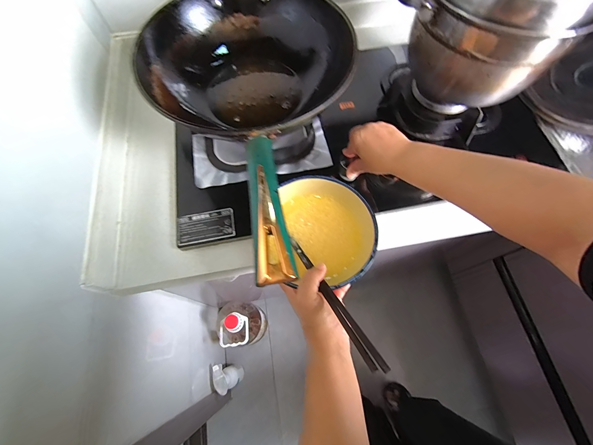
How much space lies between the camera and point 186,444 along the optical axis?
114.5 centimetres

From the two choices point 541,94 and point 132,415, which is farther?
point 541,94

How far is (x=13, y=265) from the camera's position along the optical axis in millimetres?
344

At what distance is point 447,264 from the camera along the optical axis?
1.18m

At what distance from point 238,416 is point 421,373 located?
808mm

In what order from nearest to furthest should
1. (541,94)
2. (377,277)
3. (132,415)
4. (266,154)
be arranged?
(266,154)
(132,415)
(541,94)
(377,277)

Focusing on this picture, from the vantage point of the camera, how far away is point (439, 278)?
1.20 meters

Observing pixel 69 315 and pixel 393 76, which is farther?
pixel 393 76

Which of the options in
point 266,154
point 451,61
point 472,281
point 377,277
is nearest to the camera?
point 266,154

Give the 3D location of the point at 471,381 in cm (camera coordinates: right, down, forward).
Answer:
(70.0, 63.9, 108.6)

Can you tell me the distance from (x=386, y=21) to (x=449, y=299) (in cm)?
107.4

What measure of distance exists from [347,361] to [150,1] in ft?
2.79

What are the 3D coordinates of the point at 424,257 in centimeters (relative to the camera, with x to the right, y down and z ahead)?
(58.0, 15.9, 122.9)

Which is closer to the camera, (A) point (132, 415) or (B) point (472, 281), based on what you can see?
(A) point (132, 415)

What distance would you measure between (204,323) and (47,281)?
67.3 cm

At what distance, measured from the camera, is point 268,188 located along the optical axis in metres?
0.29

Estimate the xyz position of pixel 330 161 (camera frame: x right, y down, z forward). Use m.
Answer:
(0.069, -0.124, 0.550)

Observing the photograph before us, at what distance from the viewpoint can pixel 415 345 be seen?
47.84 inches

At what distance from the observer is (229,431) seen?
3.737ft

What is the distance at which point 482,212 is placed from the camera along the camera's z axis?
320 mm

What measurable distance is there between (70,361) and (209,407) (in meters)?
0.65

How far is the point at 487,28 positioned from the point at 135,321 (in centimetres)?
78.8

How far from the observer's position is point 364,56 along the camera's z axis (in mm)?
748
